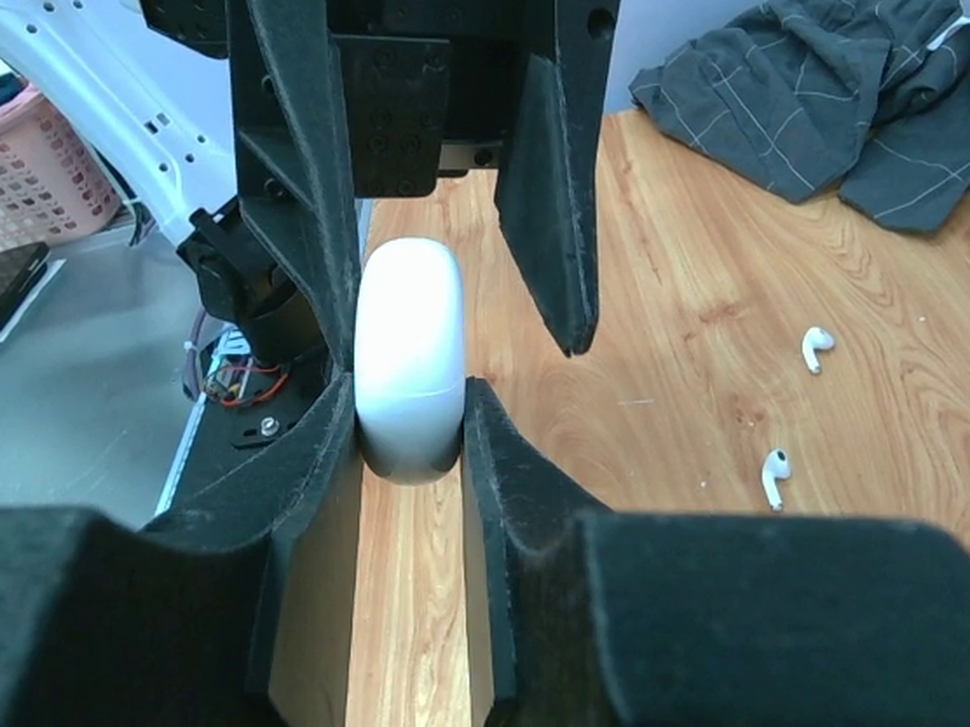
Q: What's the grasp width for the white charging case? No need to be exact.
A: ~19 mm
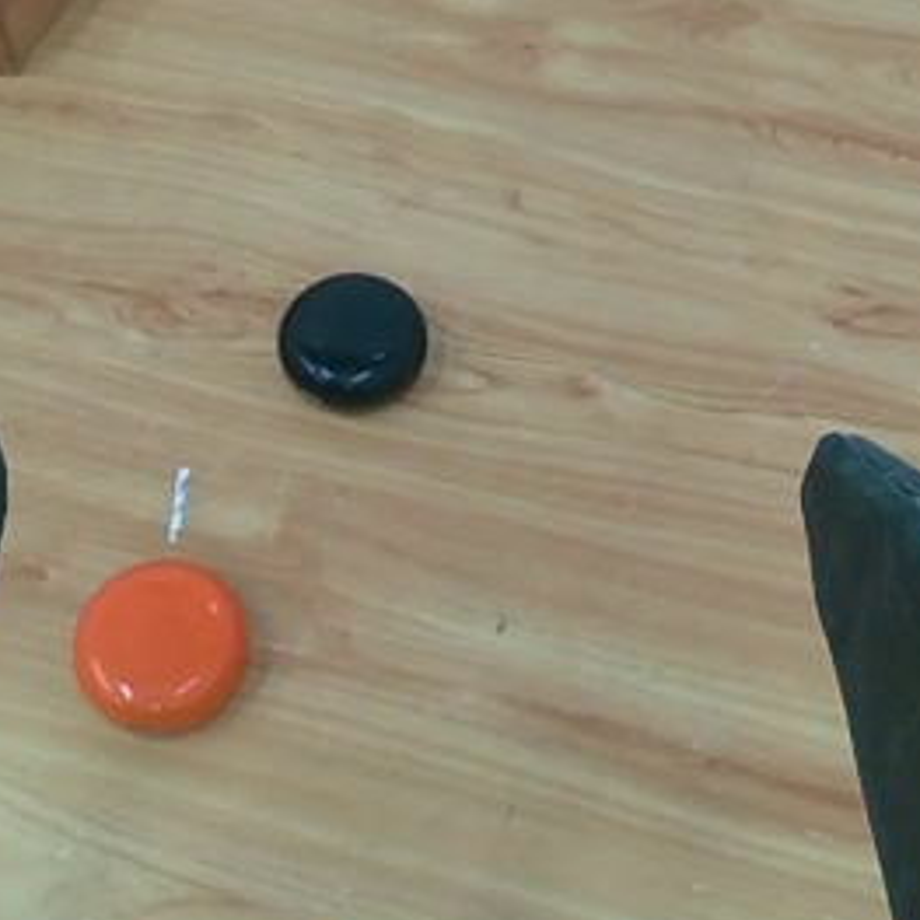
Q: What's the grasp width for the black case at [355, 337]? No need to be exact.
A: ~49 mm
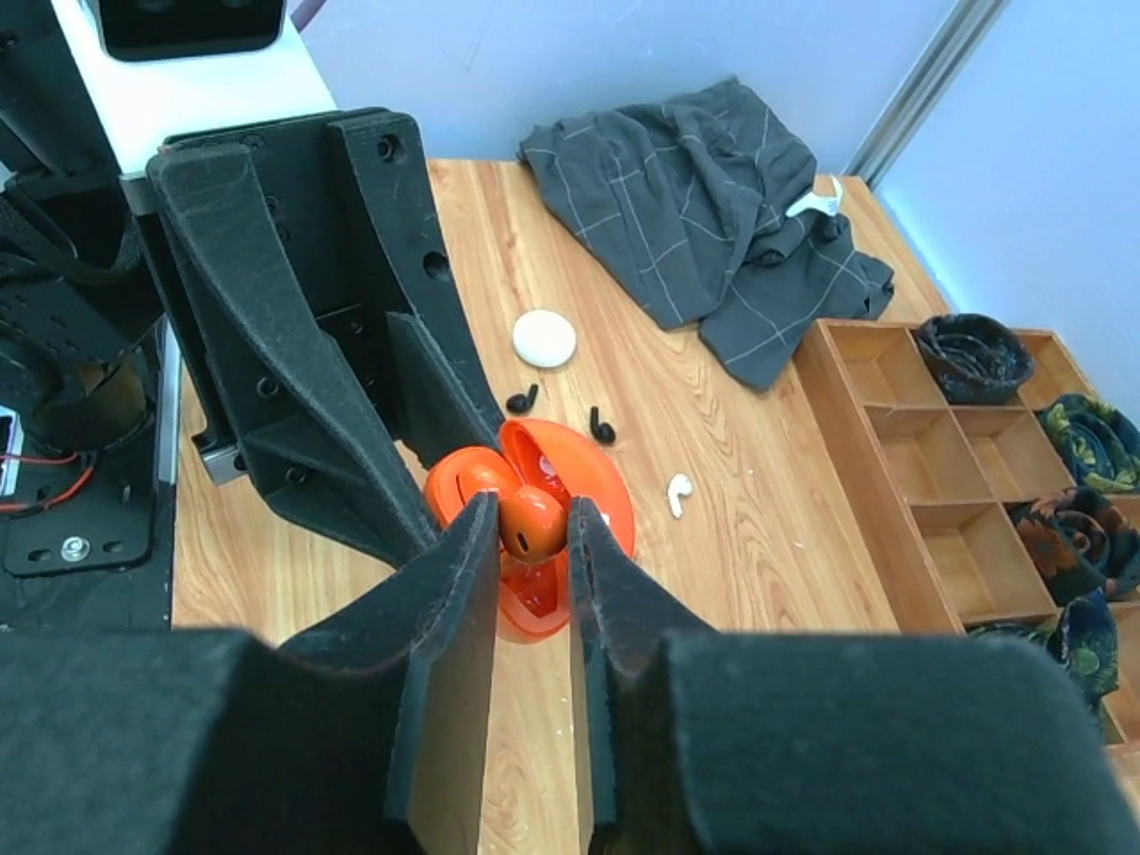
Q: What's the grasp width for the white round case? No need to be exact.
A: ~50 mm
